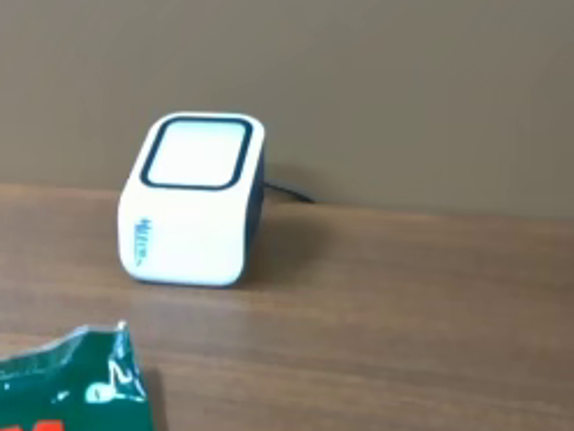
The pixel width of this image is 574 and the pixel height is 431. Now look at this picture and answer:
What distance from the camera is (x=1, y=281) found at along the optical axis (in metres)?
0.528

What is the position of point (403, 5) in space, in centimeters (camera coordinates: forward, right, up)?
(56.3, 8.7, 15.6)

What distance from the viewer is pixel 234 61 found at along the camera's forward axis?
0.608 metres

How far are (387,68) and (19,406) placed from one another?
36.5 centimetres

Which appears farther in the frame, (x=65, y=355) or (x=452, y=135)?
(x=452, y=135)

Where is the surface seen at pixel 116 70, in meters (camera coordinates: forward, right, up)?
(0.631, -0.143, 0.122)

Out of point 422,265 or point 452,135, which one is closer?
point 422,265

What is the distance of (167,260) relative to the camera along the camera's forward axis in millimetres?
512

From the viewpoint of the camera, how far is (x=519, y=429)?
38.3cm

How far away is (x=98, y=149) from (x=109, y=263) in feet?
0.504

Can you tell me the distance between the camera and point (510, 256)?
0.554 metres

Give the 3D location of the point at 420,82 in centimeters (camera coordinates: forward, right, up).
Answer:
(58.6, 10.3, 10.3)

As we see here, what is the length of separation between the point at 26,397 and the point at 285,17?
34.6cm

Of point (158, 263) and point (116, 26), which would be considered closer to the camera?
point (158, 263)

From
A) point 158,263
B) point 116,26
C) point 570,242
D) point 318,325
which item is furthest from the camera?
point 116,26

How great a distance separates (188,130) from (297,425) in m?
0.256

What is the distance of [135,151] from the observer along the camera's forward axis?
660 millimetres

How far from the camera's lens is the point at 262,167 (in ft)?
1.791

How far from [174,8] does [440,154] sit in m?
0.242

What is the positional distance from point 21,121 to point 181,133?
19.5cm

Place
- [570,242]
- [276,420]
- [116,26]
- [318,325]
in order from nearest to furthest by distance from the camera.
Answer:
[276,420], [318,325], [570,242], [116,26]

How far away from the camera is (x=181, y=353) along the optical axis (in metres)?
0.448

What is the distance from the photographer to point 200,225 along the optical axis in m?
0.499
